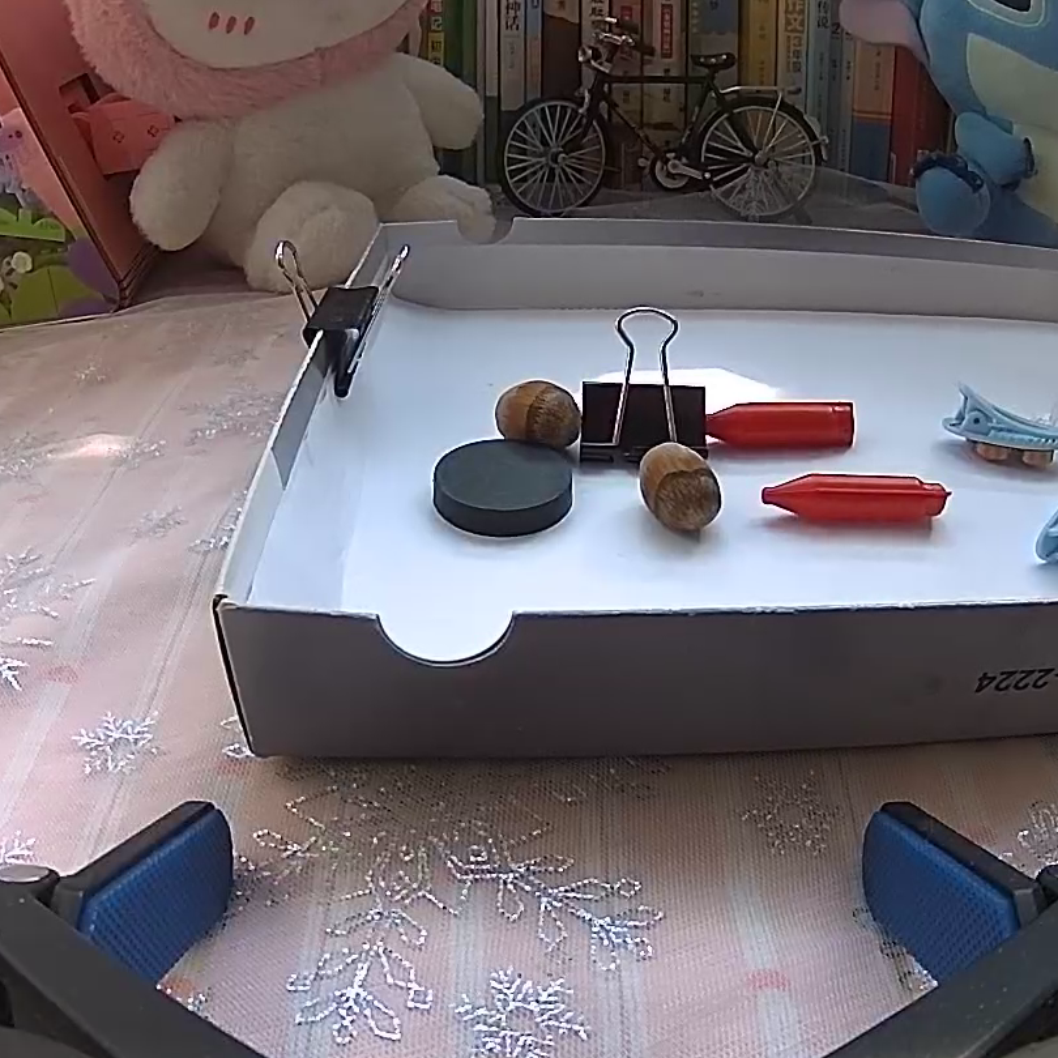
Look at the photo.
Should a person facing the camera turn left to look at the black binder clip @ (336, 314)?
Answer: No.
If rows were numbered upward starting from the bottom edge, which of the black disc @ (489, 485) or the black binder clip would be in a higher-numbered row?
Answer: The black binder clip.
